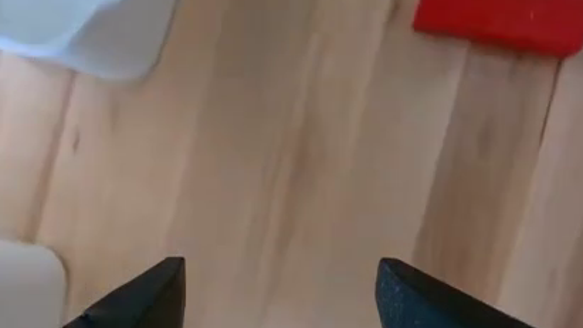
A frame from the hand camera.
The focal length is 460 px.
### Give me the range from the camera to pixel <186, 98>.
approx. 27.2 cm

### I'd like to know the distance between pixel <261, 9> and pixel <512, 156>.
approx. 15.6 cm

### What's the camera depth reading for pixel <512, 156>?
approx. 23.8 cm

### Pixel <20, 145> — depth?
approx. 28.9 cm

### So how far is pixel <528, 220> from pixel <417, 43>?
approx. 10.5 cm

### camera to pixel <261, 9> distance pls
approx. 27.1 cm

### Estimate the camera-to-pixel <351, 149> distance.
approx. 25.2 cm

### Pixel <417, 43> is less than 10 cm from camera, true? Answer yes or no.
no

